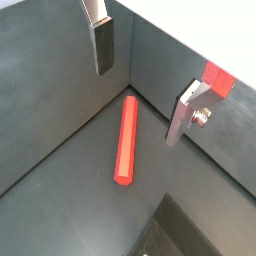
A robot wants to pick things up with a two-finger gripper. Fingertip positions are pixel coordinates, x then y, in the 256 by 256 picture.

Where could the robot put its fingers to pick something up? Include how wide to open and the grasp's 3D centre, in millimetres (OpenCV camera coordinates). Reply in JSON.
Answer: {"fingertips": [[115, 138], [140, 141]], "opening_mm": 54, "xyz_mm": [6, 17, 332]}

